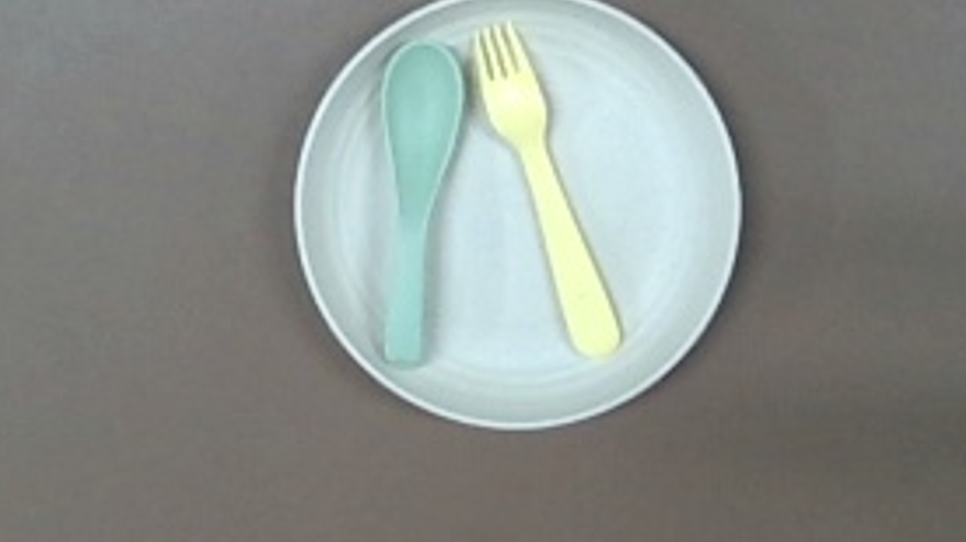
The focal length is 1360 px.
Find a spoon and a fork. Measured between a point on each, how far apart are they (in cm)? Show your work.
Spoon: pixel (421, 78), depth ≈ 61.0 cm
Fork: pixel (512, 96), depth ≈ 61.1 cm
Offset in the image plane ≈ 4.2 cm
Depth offset = 61.1 - 61.0 = 0.1 cm
Straight-line distance = sqrt(offset in the image plane^2 + depth offset^2) = sqrt(4.2^2 + 0.1^2) = 4.2 cm
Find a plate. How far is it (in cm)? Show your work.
Position in the image: (638, 134)
Edges: (295, 208), (740, 208)
Span in pixels = 740 - 295 = 445 px
Physical span ≈ 20.2 cm
Distance from the camera = focal length * physical span / span in pixels = 1360 * 20.2 / 445 = 61.7 cm
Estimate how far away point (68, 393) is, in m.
0.649
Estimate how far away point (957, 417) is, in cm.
63.0
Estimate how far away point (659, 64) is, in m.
0.609
